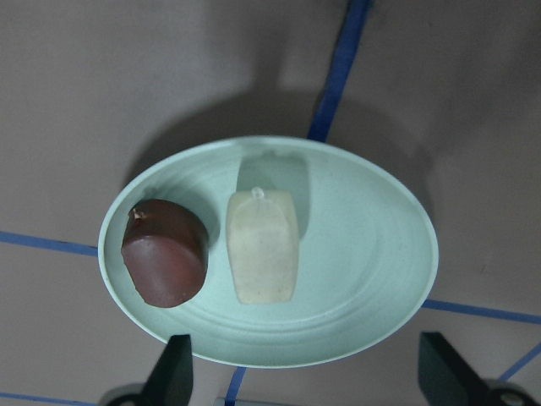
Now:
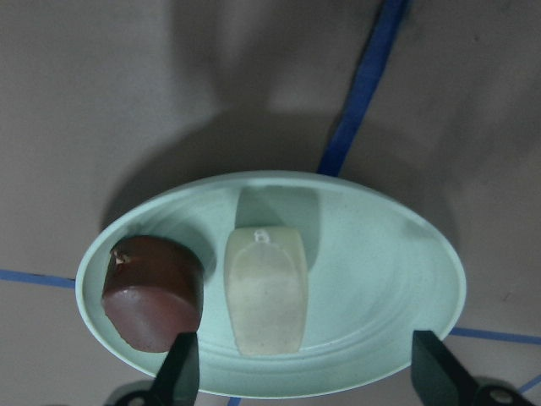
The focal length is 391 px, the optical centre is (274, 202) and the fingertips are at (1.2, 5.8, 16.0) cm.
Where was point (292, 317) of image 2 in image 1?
[285, 266]
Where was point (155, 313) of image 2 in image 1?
[167, 262]
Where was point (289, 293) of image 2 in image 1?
[281, 243]
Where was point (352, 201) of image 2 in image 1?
[337, 168]
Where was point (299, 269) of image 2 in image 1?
[289, 220]
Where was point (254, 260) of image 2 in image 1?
[252, 212]
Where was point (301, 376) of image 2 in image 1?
[298, 347]
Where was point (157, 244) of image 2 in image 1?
[170, 205]
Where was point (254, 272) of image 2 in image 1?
[251, 223]
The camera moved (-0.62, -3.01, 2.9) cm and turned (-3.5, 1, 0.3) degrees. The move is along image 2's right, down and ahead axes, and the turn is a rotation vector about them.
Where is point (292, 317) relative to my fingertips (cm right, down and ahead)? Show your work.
Same point in image 1: (285, 266)
Lens distortion: small
With the camera's turn undone = (285, 266) rotated by (3.5, -1, -0.3) degrees = (278, 242)
Shift in y = 242 - 317 = -75 px
Pixels from centre = 242 - 202 = 40 px
Depth = (focal length · move down - pixels from centre · move ahead) / shift = (391 · (-3.01) - 40 · 2.9) / (-75) = (-1176.91 - 116) / (-75) = -1292.91 / (-75) = 17.2 cm
Right of the camera = (x - centre x) · depth / focal length = (292 - 274) · 17.2 / 391 = 0.8 cm
Down from the camera = (y - centre y) · depth / focal length = (317 - 202) · 17.2 / 391 = 5.1 cm
Offset = (right, down, depth) - fingertips = (0.8, 5.1, 17.2) - (1.2, 5.8, 16.0) = (-0.4, -0.7, 1.2) cm
Between the fingers? maybe
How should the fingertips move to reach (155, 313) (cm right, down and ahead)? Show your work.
Same point in image 1: (167, 262)
Lens distortion: small
With the camera's turn undone = (167, 262) rotated by (3.5, -1, -0.3) degrees = (161, 239)
Shift in y = 239 - 313 = -74 px
Pixels from centre = 239 - 202 = 37 px
Depth = (focal length · move down - pixels from centre · move ahead) / shift = (391 · (-3.01) - 37 · 2.9) / (-74) = (-1176.91 - 107.3) / (-74) = -1284.21 / (-74) = 17.4 cm
Right of the camera = (x - centre x) · depth / focal length = (155 - 274) · 17.4 / 391 = -5.3 cm
Down from the camera = (y - centre y) · depth / focal length = (313 - 202) · 17.4 / 391 = 4.9 cm
Offset = (right, down, depth) - fingertips = (-5.3, 4.9, 17.4) - (1.2, 5.8, 16.0) = (-6.5, -0.9, 1.4) cm
Between the fingers? no
